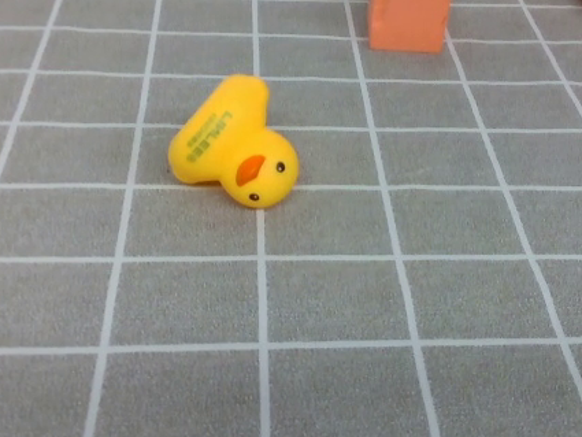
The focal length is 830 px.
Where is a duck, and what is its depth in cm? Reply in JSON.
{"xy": [226, 145], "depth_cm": 29.2}
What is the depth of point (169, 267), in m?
0.29
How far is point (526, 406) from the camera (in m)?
0.26
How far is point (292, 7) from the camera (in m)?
0.45
